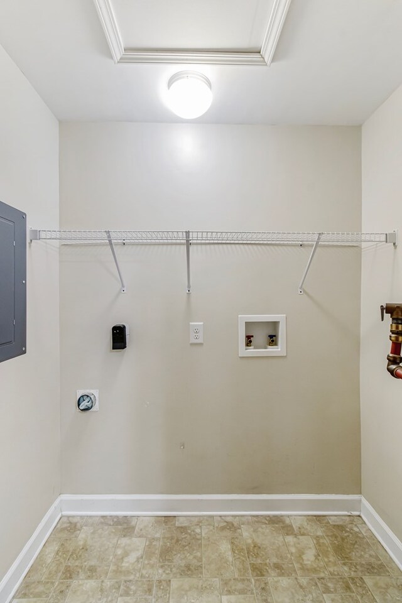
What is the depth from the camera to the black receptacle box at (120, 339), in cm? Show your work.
Edge pixels: (119, 324), (119, 350)
True span across the line of sight ≈ 15.5 cm
Apparent span = 350 − 324 = 26 px
Focal length ≈ 270 px
Distance from the camera = focal length × true span ÷ apparent span = 270 × 15.5 ÷ 26 = 161.0 cm
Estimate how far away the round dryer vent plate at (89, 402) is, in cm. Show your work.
Edge pixels: (87, 389), (87, 412)
True span across the line of sight ≈ 13.7 cm
Apparent span = 412 − 389 = 23 px
Distance from the camera = focal length × true span ÷ apparent span = 270 × 13.7 ÷ 23 = 160.8 cm
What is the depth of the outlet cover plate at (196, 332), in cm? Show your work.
Edge pixels: (196, 322), (196, 344)
True span across the line of sight ≈ 13.5 cm
Apparent span = 344 − 322 = 22 px
Distance from the camera = focal length × true span ÷ apparent span = 270 × 13.5 ÷ 22 = 165.7 cm
